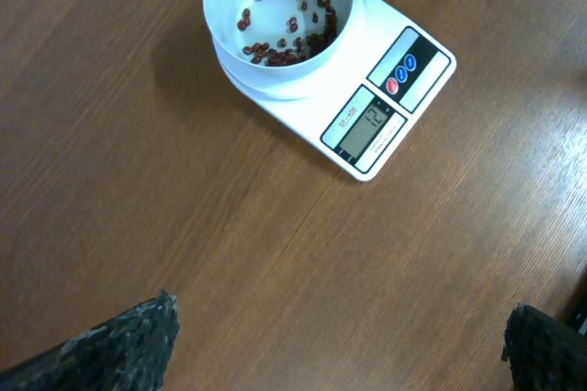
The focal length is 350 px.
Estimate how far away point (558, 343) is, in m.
0.076
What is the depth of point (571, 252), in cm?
33.4
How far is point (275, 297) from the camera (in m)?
0.335
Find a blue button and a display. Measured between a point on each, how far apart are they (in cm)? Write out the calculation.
Blue button: pixel (410, 61), depth ≈ 33.7 cm
Display: pixel (366, 126), depth ≈ 33.1 cm
Offset across the image ≈ 7.6 cm
Depth offset = 33.7 - 33.1 = 0.6 cm
Total distance = √(offset across the image² + depth offset²) = √(7.6² + 0.6²) = 7.6 cm
